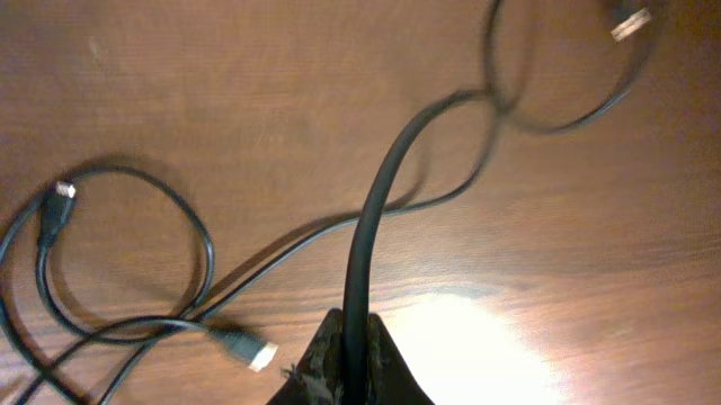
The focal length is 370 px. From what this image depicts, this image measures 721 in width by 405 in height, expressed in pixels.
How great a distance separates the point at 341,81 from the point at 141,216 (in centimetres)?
18.5

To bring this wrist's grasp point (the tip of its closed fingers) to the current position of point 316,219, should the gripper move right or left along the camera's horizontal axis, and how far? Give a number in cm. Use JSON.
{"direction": "left", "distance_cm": 3.3}

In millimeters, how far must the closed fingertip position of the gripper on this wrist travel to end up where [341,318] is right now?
12

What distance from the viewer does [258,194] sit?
11.27 inches

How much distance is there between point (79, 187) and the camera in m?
0.262

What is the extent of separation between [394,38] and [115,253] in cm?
27.4

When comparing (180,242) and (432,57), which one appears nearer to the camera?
(180,242)

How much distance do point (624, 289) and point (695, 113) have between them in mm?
191

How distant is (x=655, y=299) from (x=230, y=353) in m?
0.412

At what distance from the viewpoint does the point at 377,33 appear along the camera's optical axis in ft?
0.972

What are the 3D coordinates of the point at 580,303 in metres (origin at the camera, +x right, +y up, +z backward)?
(0.216, -0.099, -0.351)

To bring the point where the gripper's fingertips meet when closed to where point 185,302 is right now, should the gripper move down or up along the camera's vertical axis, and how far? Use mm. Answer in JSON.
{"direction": "down", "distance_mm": 43}

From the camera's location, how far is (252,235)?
28.8 cm

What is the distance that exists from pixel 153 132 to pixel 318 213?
13.6 centimetres

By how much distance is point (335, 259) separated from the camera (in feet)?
0.989

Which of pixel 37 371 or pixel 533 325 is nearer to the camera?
pixel 37 371

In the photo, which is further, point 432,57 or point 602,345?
point 602,345

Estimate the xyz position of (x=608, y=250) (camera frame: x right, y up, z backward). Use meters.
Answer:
(0.245, -0.048, -0.354)

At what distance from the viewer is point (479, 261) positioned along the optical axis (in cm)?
32.7

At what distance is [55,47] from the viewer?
0.831 ft

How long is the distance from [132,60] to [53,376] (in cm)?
23.9

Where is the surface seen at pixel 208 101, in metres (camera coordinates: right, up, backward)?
(-0.112, 0.075, -0.275)

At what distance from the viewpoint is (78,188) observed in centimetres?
26.2

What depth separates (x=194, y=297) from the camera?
0.282 metres

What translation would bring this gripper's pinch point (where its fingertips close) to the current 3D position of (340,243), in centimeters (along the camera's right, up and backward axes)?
(-1.3, 0.0, -20.7)
